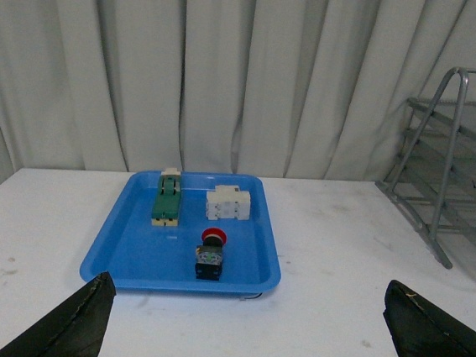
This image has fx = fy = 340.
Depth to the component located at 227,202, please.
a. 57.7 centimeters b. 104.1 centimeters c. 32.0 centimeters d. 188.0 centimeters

a. 57.7 centimeters

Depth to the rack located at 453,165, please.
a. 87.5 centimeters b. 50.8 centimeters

b. 50.8 centimeters

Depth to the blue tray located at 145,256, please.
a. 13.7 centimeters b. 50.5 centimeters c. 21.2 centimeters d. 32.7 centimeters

b. 50.5 centimeters

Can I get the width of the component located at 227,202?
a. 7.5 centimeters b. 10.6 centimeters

a. 7.5 centimeters

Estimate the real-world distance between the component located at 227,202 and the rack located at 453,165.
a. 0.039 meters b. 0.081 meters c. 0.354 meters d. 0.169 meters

c. 0.354 meters

